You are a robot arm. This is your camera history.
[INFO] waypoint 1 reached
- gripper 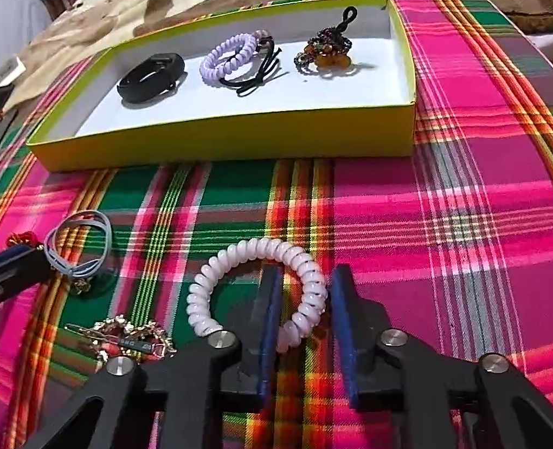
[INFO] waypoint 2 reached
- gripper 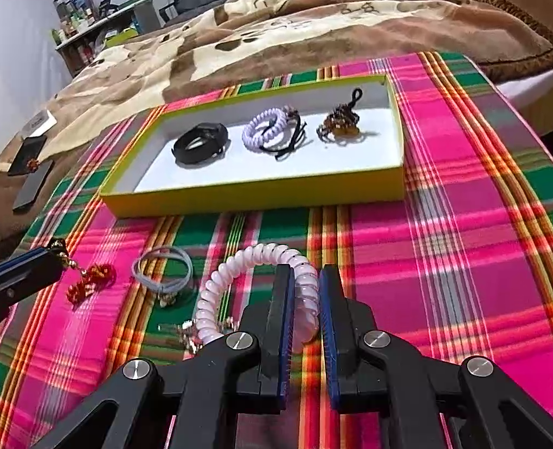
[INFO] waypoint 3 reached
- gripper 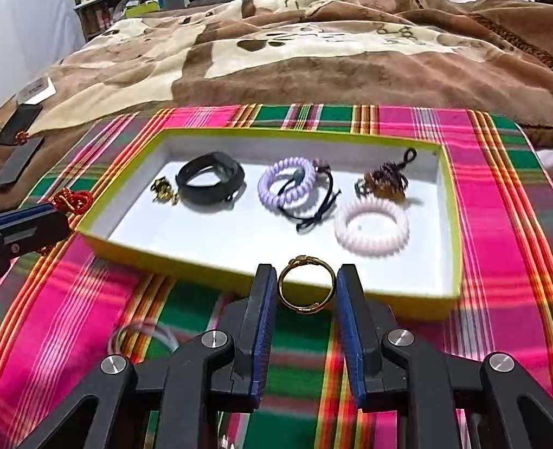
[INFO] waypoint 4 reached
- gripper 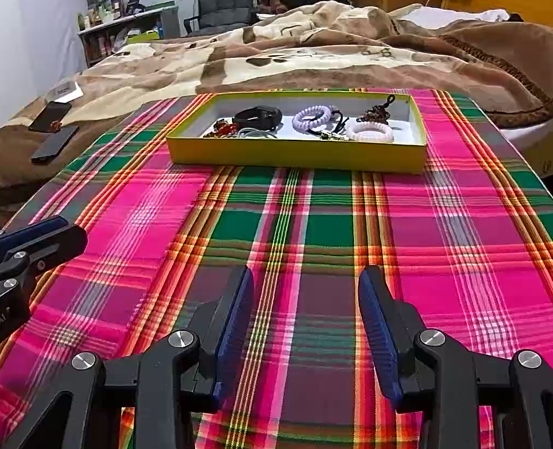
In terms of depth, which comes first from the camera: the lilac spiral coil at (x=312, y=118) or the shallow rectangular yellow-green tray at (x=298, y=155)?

shallow rectangular yellow-green tray

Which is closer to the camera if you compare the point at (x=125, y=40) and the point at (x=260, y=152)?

point at (x=260, y=152)

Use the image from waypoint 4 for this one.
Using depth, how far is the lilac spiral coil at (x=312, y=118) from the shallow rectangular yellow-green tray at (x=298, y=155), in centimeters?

11

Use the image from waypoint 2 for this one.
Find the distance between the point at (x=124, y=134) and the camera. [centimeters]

47

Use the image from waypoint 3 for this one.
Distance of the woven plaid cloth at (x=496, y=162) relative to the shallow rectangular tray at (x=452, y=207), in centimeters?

13

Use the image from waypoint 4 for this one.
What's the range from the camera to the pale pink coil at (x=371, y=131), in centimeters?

38

